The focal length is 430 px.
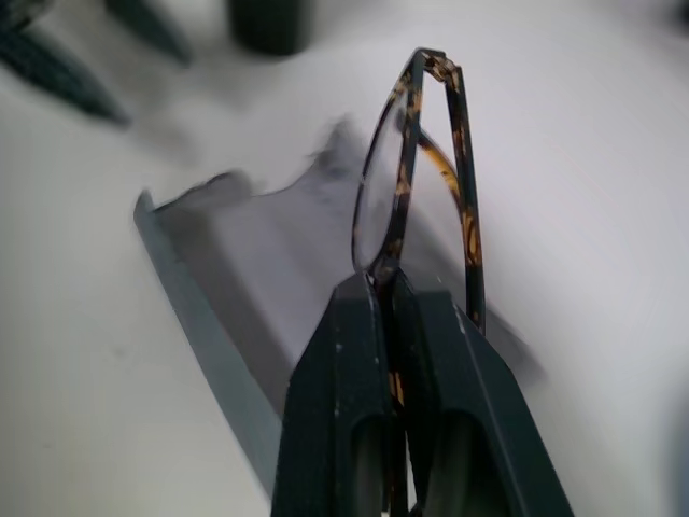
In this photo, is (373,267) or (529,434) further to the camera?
(373,267)

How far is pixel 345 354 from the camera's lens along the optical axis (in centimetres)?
6.4

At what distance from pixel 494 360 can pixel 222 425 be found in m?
0.138

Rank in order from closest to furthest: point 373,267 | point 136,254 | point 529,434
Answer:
point 529,434 < point 373,267 < point 136,254

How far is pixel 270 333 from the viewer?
19.4 cm

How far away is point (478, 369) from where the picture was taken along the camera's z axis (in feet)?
0.204

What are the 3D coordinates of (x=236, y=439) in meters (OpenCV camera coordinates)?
(-0.041, 0.073, 0.168)

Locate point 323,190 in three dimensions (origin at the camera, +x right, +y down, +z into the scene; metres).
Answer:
(-0.008, -0.038, 0.236)

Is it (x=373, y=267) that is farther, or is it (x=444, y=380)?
(x=373, y=267)

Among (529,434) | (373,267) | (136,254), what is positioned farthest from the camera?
(136,254)

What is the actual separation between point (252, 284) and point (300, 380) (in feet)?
0.474

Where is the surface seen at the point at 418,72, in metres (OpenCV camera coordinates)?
(0.019, -0.045, 0.102)

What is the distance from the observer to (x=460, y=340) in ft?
0.215

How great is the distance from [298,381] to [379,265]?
0.116 ft

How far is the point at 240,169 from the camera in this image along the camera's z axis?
0.771 ft

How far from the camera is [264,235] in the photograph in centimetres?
21.8

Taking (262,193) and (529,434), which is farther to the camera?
(262,193)

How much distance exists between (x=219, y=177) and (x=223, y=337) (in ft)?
0.297

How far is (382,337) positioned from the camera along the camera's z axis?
68 millimetres

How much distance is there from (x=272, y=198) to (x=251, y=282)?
5.1cm

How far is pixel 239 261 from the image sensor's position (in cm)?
20.9

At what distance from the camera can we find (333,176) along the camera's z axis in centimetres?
24.1

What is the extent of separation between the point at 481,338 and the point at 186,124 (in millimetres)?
228
